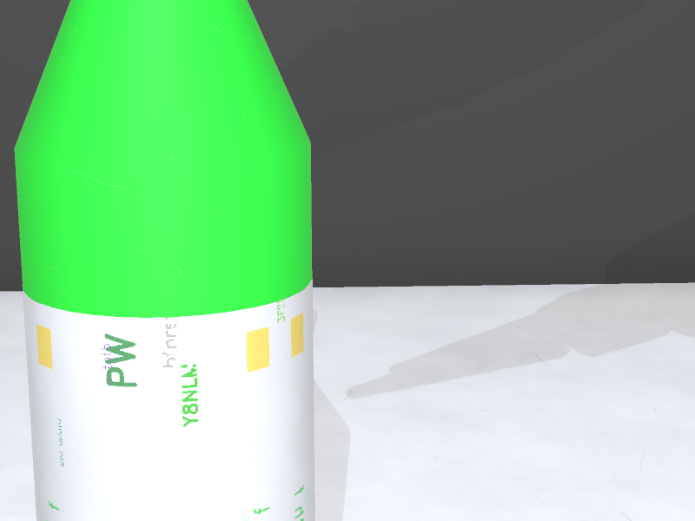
Q1. Depth check: which is nearer the camera, pixel [222, 312] or pixel [491, 450]?
A1. pixel [222, 312]

Q2. the depth at pixel [553, 79]? I need it in millimetres.
A2. approximately 923mm

Q3. Which lies at a shorter distance from the camera: pixel [208, 444] or pixel [7, 143]?
A3. pixel [208, 444]

Q4. Please report the distance between the lens and pixel [164, 335]. I need it in millimetres.
A4. approximately 329mm

Q5. Pixel [72, 137] — depth? I need it in millimetres.
A5. approximately 325mm

Q6. Estimate how far pixel [208, 444] lies from pixel [164, 335] in the physical scene. I need it in millimetres.
A6. approximately 30mm

Q7. What is the distance between pixel [72, 137] and pixel [553, 79], measured point to point? I need it in millimetres.
A7. approximately 638mm

